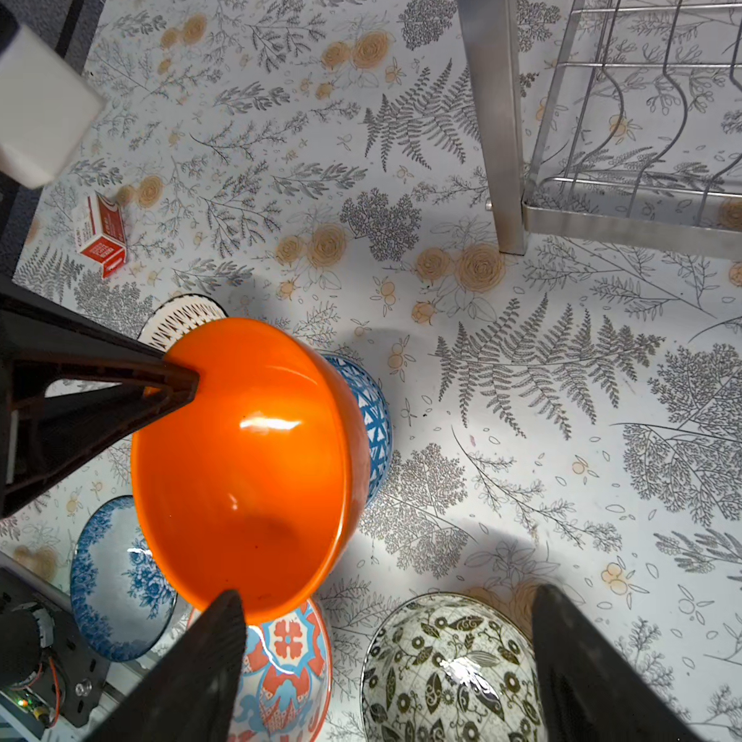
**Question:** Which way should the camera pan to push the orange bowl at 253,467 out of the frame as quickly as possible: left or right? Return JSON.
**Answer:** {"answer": "right"}

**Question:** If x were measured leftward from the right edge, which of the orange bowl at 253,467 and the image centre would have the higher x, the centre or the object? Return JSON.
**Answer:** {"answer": "the object"}

